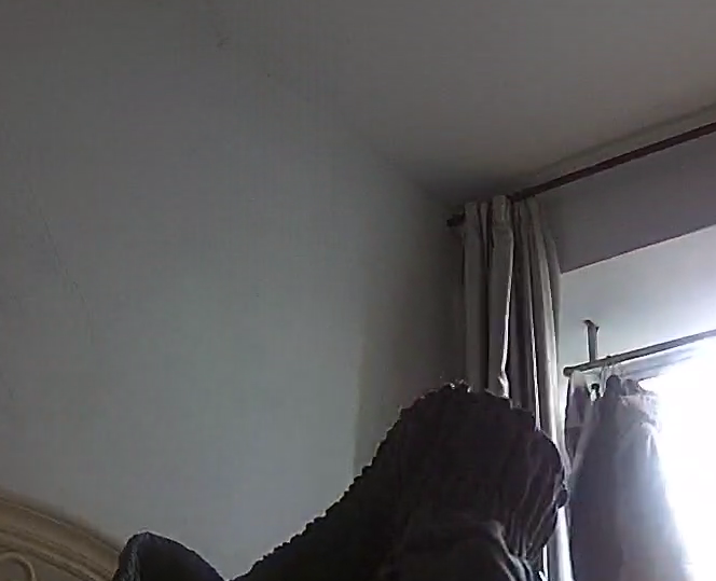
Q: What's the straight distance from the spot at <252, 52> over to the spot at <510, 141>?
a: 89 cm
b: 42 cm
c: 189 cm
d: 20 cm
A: a
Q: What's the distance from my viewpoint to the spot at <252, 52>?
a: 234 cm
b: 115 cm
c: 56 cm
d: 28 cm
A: a
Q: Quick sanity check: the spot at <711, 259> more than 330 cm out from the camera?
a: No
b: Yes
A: a
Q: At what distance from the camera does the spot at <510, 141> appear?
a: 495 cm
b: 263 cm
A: b
